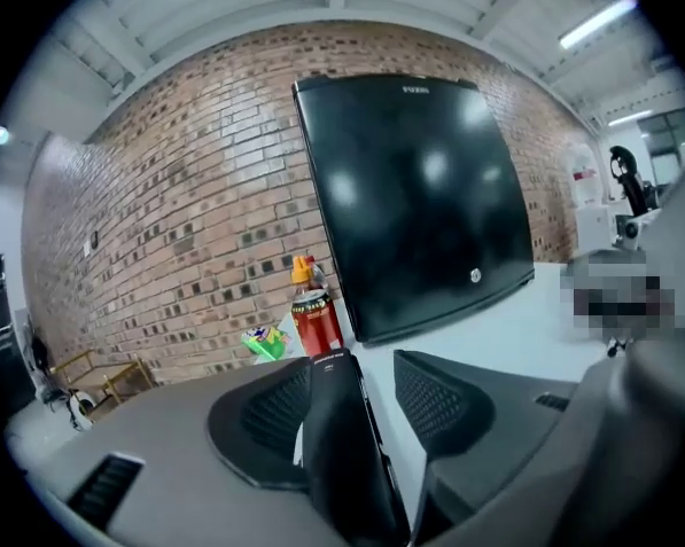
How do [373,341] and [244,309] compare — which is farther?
[244,309]

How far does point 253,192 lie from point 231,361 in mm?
693

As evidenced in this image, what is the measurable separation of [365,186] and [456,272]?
0.618ft

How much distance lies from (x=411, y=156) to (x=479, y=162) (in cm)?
13.6

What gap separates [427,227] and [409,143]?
0.134 m

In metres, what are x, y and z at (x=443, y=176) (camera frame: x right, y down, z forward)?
(0.154, -0.151, 0.221)

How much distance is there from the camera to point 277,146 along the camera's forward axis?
0.555 meters

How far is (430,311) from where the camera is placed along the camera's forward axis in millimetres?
244

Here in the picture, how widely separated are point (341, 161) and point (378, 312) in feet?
0.743

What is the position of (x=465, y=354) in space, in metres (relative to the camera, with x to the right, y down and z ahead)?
(0.155, 0.106, 0.180)

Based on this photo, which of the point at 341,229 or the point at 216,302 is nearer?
the point at 341,229

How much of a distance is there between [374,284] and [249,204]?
1.884 ft

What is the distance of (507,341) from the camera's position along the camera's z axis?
166mm

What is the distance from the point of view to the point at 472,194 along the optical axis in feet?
0.737

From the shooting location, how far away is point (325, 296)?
0.249m

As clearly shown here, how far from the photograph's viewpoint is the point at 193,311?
591 millimetres

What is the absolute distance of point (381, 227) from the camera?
23.2cm

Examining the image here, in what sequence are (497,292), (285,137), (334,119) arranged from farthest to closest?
(285,137), (497,292), (334,119)

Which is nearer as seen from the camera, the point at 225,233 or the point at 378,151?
the point at 378,151

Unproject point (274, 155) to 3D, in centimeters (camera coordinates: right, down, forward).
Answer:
(-26.0, -44.4, 55.8)

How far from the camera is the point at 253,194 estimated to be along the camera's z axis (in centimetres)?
56.9

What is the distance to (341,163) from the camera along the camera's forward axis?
0.726ft

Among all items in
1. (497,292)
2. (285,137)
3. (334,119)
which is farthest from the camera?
(285,137)
